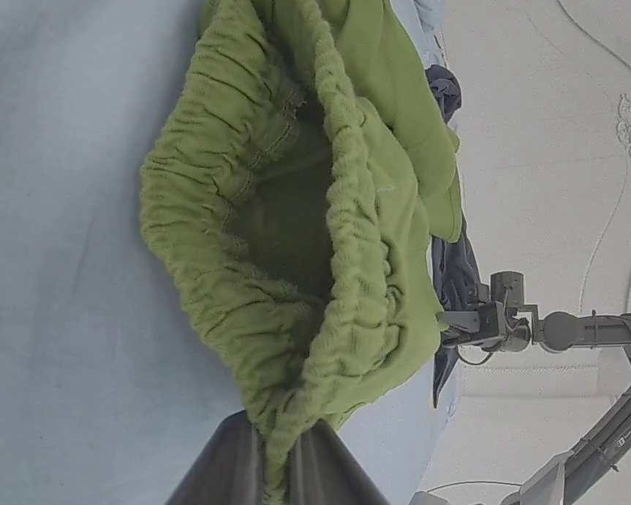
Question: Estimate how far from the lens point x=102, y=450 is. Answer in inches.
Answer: Approx. 3.5 in.

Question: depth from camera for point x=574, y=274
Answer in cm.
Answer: Approx. 88.4 cm.

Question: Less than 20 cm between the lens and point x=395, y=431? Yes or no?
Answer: No.

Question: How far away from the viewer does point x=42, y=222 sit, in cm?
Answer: Approx. 7.5 cm.

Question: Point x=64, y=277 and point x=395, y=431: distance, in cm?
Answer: Approx. 43.7 cm.

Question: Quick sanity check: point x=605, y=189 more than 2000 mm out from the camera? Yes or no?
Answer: No.

